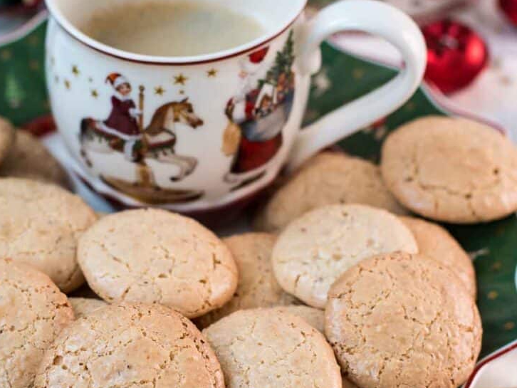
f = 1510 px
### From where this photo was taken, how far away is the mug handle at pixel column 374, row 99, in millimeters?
I'd say 511 mm.

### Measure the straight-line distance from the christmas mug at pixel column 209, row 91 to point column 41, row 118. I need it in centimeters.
My estimate is 11 cm.

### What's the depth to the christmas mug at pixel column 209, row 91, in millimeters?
It's about 472 mm away.

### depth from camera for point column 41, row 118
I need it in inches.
That's 22 in.

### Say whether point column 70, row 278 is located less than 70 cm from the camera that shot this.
yes

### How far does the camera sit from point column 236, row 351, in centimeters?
The camera is 44 cm from point column 236, row 351.

